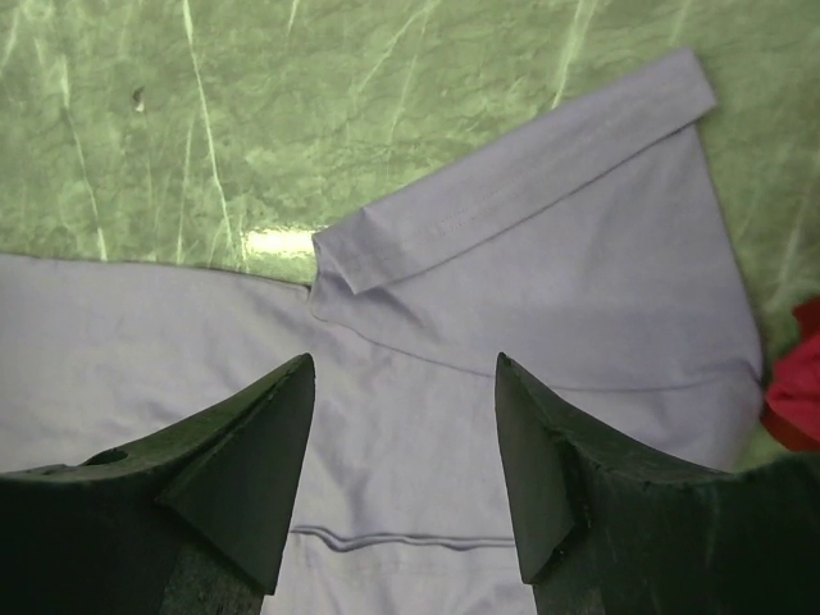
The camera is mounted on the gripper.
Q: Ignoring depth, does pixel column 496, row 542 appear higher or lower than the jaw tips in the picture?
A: Lower
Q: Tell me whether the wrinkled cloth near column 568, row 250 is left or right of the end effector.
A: Right
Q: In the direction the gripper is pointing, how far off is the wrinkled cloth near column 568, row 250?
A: 0.096 m
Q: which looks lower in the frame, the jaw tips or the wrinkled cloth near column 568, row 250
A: The jaw tips
